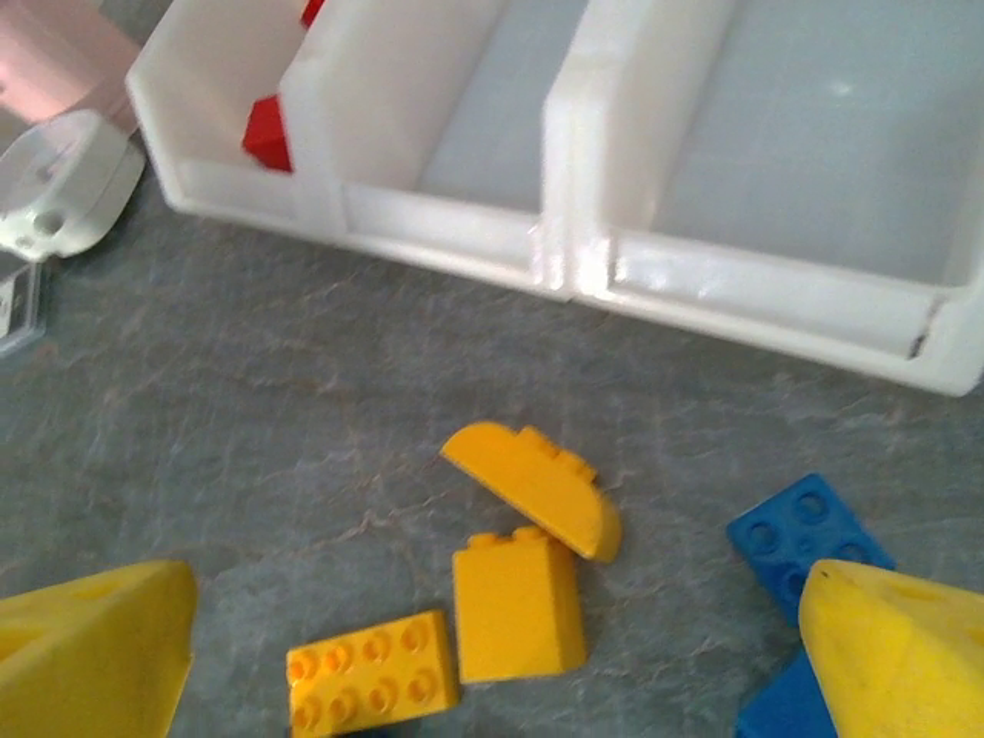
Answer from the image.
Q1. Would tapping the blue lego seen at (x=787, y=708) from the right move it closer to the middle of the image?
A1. Yes.

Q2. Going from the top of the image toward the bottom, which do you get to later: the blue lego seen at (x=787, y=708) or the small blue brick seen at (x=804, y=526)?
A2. The blue lego.

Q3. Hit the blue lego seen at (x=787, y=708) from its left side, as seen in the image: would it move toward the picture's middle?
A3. No.

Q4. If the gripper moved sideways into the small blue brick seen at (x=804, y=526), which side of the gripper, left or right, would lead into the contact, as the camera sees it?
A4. Right.

